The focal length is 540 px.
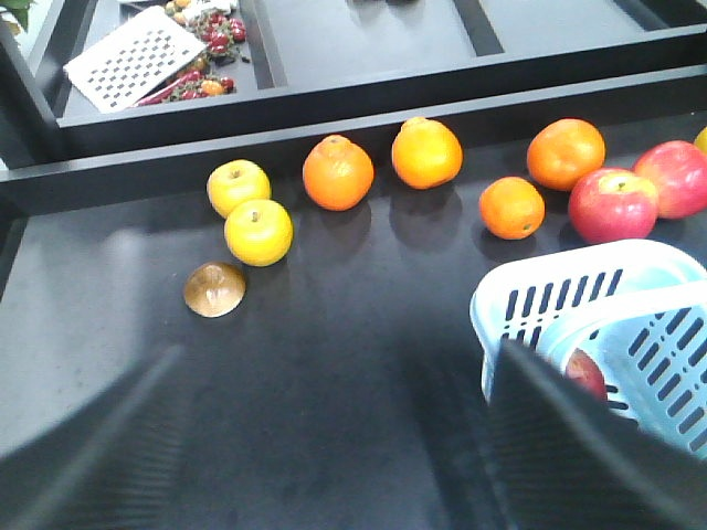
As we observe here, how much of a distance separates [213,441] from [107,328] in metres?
0.198

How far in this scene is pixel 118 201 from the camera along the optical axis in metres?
0.768

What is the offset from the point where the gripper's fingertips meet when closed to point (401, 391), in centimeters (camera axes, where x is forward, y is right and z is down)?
(43.5, 6.1, 12.1)

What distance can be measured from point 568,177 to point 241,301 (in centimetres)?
42.9

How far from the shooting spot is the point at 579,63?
850mm

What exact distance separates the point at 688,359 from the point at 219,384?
0.439 metres

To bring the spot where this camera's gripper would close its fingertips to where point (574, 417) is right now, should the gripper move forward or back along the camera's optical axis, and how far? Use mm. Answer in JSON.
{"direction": "back", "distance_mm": 35}

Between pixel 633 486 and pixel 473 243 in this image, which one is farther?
pixel 473 243

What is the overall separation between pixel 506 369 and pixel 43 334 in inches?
25.55

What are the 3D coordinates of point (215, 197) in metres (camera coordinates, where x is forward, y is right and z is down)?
(0.692, -0.159, -0.058)

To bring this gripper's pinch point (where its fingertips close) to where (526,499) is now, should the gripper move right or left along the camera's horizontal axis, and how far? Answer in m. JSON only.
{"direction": "right", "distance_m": 0.031}

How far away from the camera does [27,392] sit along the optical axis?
58.1 cm

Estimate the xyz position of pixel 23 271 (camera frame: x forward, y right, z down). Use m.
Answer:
(0.694, -0.400, 0.035)

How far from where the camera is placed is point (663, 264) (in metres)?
0.471

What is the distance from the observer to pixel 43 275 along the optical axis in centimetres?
68.8

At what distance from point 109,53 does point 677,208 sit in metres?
0.929

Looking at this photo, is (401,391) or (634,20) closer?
(401,391)

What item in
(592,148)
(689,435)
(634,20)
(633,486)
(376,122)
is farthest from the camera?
(634,20)

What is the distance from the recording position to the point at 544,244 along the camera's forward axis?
2.206ft

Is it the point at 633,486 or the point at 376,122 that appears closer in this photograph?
the point at 633,486

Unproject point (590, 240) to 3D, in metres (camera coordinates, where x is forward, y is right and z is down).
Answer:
(0.637, 0.289, -0.003)

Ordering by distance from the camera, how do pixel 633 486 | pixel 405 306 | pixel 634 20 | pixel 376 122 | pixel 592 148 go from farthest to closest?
1. pixel 634 20
2. pixel 376 122
3. pixel 592 148
4. pixel 405 306
5. pixel 633 486

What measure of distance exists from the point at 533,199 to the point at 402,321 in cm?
21.2

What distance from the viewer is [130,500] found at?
0.078 m

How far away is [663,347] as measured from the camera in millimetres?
496

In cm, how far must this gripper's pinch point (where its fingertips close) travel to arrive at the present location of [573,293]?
42.8

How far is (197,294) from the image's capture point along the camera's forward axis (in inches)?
24.87
